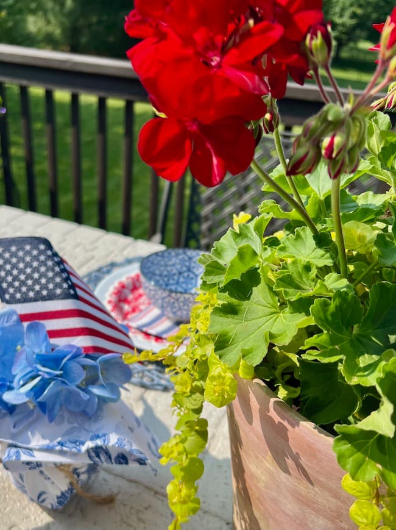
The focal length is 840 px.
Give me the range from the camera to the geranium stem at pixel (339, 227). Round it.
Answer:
68cm
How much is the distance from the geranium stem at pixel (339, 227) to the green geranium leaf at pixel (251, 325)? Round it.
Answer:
11cm
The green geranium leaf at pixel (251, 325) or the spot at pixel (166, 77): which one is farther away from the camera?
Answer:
the green geranium leaf at pixel (251, 325)
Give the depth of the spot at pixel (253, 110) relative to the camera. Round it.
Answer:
62cm
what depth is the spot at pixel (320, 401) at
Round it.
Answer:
71cm
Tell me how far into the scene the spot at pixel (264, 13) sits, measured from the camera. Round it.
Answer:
61cm
